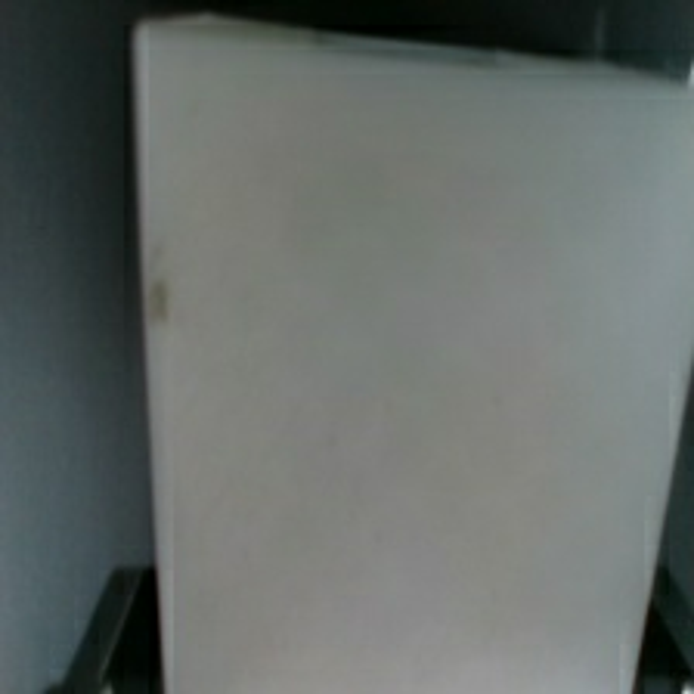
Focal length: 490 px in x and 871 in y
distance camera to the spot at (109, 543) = 9.2 centimetres
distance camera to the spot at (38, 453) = 8.8 centimetres
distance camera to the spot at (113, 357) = 8.5 centimetres
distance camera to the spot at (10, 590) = 9.3 centimetres
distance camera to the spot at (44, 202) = 7.9 centimetres
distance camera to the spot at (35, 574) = 9.3 centimetres
